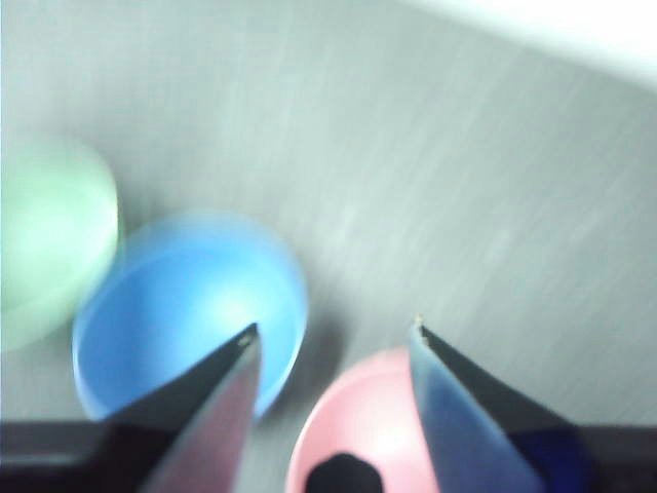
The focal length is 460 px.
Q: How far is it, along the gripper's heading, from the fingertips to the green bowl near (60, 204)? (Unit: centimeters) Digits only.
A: 24.6
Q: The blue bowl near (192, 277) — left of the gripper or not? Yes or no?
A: Yes
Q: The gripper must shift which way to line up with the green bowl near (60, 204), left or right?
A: left
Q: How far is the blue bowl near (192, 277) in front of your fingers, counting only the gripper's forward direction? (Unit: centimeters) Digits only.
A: 20.8
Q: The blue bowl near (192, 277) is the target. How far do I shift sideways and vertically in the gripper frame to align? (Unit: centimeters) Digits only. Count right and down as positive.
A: -11.0, 8.0
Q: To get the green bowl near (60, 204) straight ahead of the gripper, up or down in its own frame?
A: down
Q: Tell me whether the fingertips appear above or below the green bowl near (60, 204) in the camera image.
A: Below
